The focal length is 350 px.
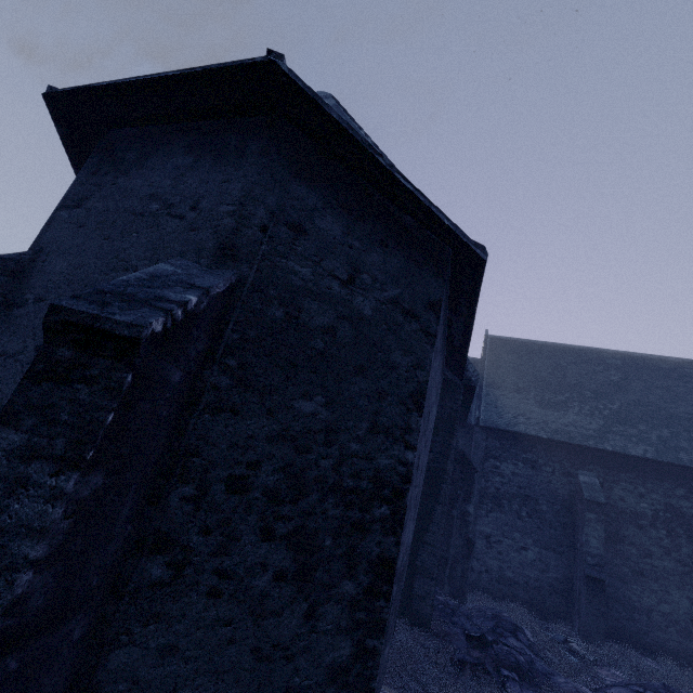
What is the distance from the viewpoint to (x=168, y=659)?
288 centimetres

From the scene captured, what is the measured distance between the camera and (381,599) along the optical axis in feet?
13.4

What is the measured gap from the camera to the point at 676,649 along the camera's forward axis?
11.9 metres

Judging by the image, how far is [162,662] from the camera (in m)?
2.86

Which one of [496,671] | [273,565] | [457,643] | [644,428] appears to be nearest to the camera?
[273,565]

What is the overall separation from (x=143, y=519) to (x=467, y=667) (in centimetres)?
827

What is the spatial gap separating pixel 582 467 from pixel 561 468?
0.79 m

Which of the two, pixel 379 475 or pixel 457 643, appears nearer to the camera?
pixel 379 475

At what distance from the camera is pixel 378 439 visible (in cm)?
441

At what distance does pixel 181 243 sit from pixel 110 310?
1690mm

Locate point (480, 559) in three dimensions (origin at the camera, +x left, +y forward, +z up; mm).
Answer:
(-5475, 14188, -8712)

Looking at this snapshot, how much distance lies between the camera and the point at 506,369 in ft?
62.1

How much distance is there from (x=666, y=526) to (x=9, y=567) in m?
18.9

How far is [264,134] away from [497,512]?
52.5ft

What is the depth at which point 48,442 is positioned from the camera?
6.86 feet

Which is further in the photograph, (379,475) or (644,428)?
(644,428)

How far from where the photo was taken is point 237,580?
3264mm

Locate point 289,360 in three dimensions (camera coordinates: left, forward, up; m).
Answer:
(0.64, 3.90, -0.15)

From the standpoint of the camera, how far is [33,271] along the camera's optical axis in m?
4.31

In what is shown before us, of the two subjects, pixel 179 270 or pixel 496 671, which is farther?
pixel 496 671

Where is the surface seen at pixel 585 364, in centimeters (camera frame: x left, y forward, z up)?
(-1292, 1875, -97)

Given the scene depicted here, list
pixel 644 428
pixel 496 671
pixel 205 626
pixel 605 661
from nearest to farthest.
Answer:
pixel 205 626 → pixel 496 671 → pixel 605 661 → pixel 644 428

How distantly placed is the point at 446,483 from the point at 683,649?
36.0ft
